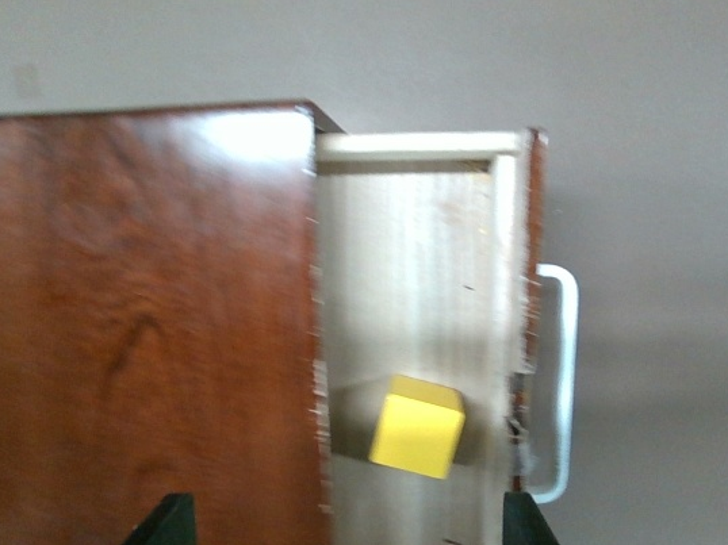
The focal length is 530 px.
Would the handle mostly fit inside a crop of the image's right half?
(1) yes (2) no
(1)
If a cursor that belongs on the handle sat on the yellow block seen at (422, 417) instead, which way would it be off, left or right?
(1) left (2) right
(1)
